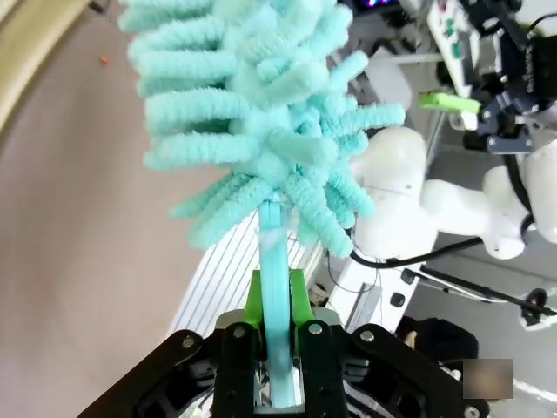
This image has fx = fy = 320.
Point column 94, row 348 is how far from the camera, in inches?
18.6 inches

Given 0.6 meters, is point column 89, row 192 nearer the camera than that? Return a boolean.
true

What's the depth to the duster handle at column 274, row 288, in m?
0.110 meters

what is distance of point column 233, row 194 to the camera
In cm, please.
11.0 centimeters

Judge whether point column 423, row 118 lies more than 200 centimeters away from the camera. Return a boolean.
true

